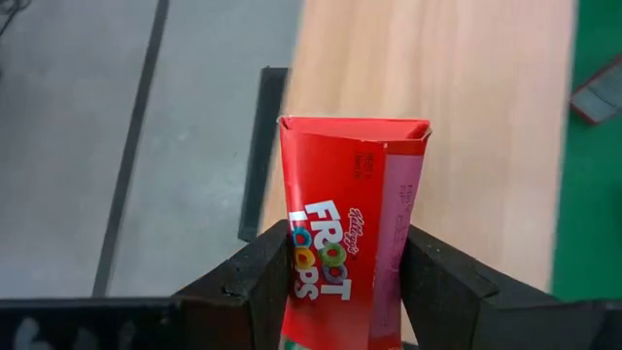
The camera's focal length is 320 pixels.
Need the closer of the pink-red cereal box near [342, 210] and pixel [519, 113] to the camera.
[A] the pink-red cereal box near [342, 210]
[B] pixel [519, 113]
A
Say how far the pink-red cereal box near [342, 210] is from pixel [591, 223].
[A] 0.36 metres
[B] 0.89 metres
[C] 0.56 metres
A
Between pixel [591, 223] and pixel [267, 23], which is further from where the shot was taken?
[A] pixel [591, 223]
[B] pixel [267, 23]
B
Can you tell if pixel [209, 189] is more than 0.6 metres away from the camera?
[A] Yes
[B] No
A
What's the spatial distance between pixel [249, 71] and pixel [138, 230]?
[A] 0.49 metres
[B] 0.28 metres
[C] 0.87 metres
C
